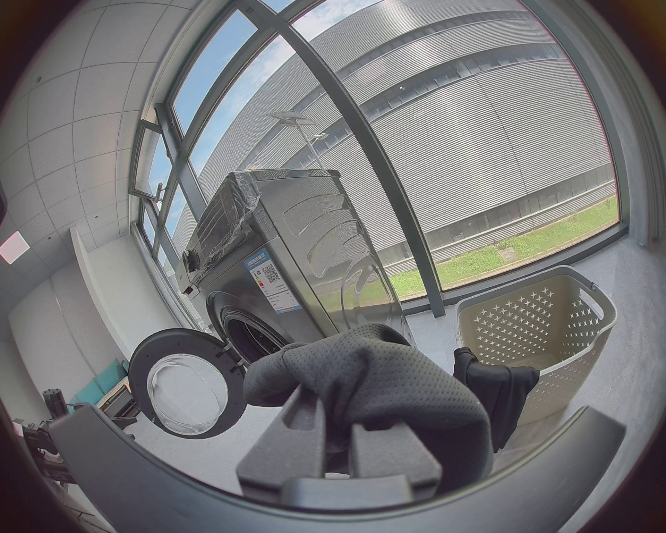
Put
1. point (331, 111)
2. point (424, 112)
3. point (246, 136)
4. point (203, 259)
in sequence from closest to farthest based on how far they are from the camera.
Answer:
point (203, 259) → point (424, 112) → point (331, 111) → point (246, 136)

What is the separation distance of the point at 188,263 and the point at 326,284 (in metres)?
0.345

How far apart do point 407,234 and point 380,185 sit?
274 millimetres

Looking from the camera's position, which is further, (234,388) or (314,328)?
(234,388)

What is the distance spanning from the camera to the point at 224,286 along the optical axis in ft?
1.166

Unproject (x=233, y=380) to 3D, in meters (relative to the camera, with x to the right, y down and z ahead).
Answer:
(-0.361, 0.413, 0.529)

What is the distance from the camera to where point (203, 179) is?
53.31 inches

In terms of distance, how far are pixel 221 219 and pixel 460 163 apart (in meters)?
0.934

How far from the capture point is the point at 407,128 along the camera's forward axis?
2.190 ft

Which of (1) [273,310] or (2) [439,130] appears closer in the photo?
(1) [273,310]

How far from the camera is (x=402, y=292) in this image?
1052 mm

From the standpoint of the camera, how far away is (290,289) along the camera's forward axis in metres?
0.265

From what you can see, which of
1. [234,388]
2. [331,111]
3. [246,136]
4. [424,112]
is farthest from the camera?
[246,136]

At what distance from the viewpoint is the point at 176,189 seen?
5.201 ft

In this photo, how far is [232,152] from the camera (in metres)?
1.111

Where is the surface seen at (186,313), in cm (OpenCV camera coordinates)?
(-294.0, 95.6, 289.6)

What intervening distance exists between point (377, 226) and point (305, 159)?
0.560m

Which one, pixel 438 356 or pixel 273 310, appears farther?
pixel 438 356

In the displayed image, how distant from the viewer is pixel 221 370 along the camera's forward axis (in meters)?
0.516

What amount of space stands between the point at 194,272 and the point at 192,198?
1474 mm

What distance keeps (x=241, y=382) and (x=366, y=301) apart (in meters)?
0.547

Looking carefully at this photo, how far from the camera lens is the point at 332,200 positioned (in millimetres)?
447

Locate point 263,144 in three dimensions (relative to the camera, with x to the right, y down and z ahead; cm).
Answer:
(-45.9, -78.8, 99.2)
